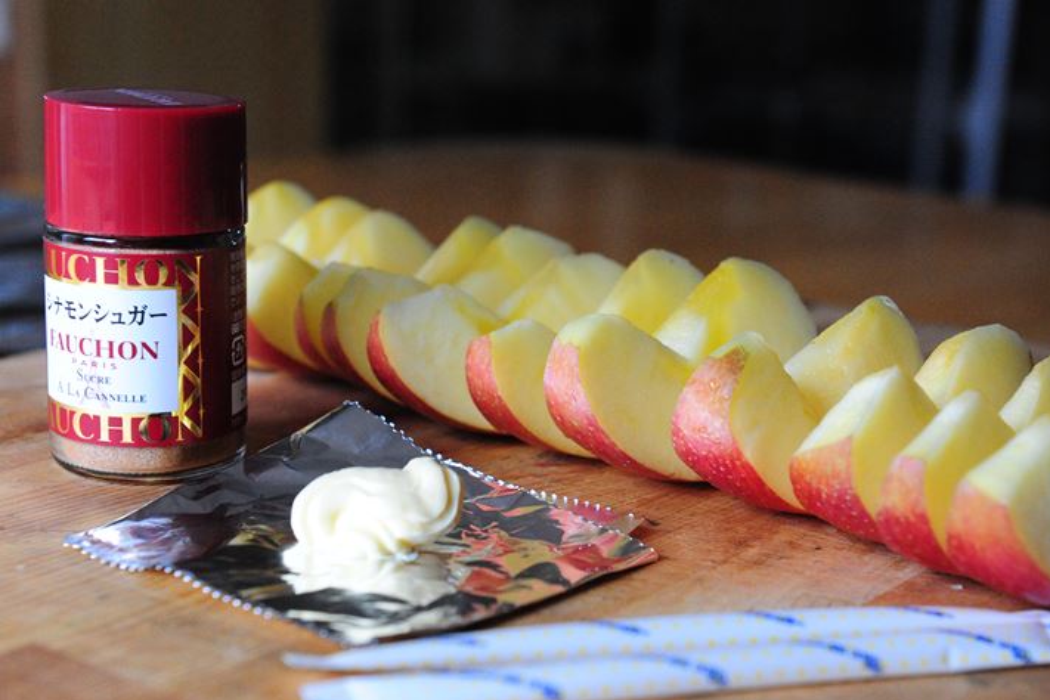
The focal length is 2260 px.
Q1. Give the depth of the apple slice at column 937, row 477 relative to the camera. Roughly is fine. Answer in a sentence.
A1. Its depth is about 45 centimetres.

Q2. Estimate the real-world distance between the jar label at column 145, row 344 and the red jar lid at column 145, row 163. Roughly is fine. Tell me briefly.
A2. Approximately 4 centimetres.

Q3. What's the range from the camera to the glass spice jar at column 145, row 281? Roughly is fine. Answer in a sentence.
A3. Its depth is about 48 centimetres.

Q4. How far away does pixel column 185, row 660 sit from the point where this was shot? Roughly is fine. Answer in a sentence.
A4. I'd estimate 42 centimetres.

